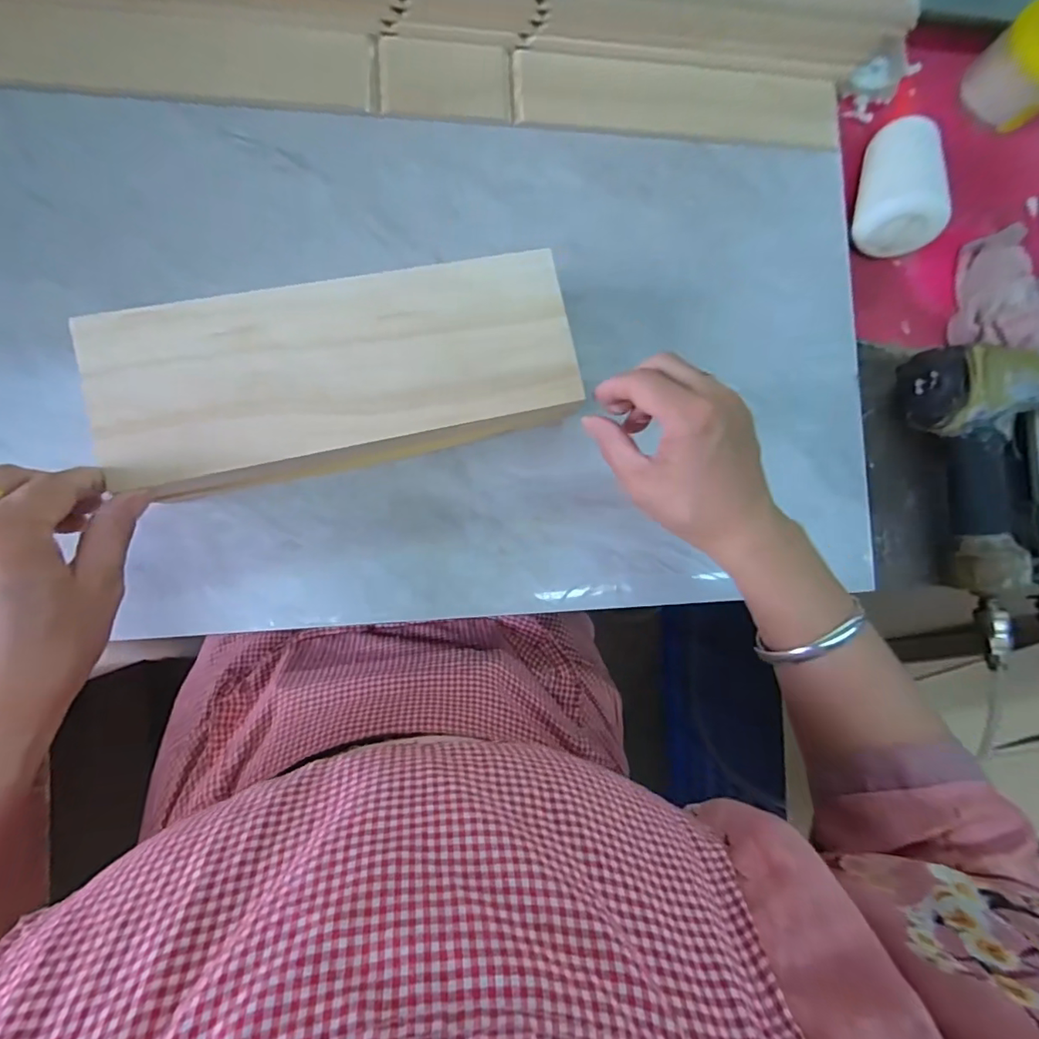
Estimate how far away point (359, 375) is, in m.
0.317
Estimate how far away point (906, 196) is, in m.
0.421
